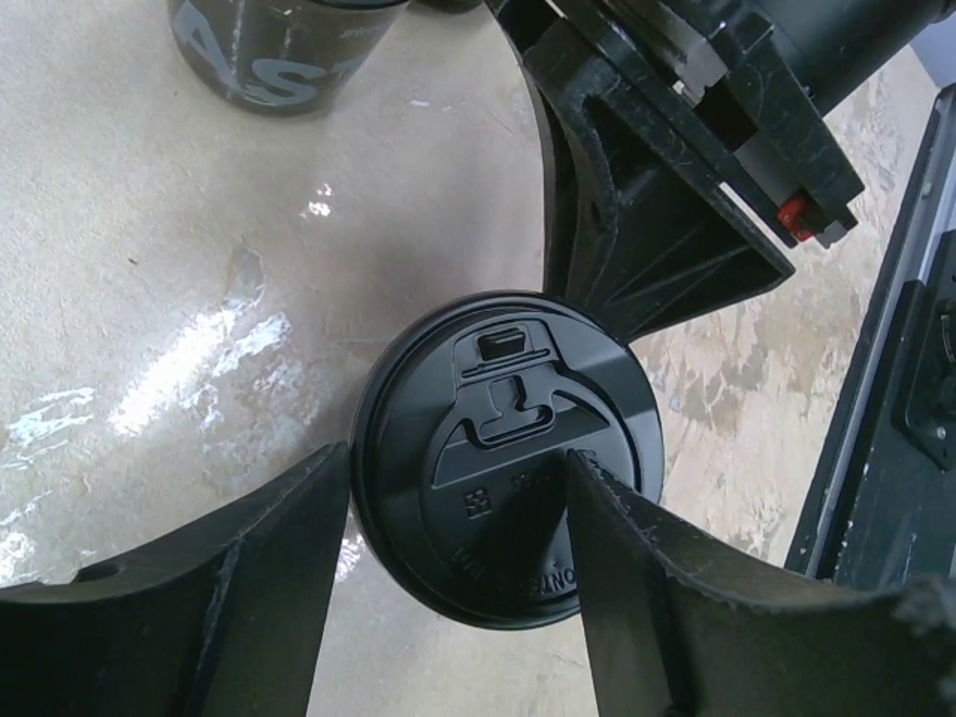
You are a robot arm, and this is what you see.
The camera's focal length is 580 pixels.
Q1. Does the TCP fall short of the black lid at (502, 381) after 8 millimetres along its heading? (Y/N)
A1. Y

Q2. Compute the lateral displacement of the black lid from the center of the fingertips. In mm, please. Roughly is fine.
A2. 12 millimetres to the right

